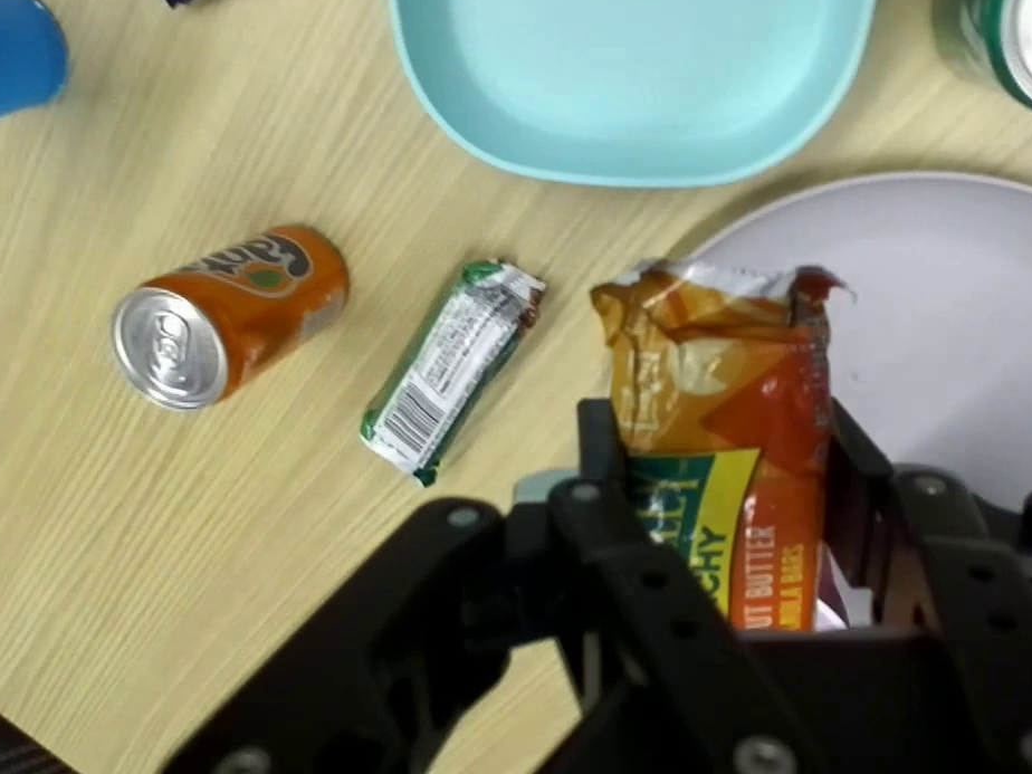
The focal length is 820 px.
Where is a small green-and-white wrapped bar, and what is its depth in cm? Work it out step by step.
Pixel: (447, 373)
Opposite edges: (390, 461), (514, 265)
Apparent size = sqrt((514 - 390)^2 + (461 - 265)^2) = 232 px
True size: about 11.8 cm
Depth = focal length * true size / apparent size = 820 * 11.8 / 232 = 41.7 cm
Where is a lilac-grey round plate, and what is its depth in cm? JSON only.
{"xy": [1012, 306], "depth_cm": 34.2}
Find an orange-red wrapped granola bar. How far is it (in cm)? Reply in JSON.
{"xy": [733, 393], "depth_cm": 14.2}
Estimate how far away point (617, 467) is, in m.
0.14
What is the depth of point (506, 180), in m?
0.38
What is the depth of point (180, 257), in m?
0.44
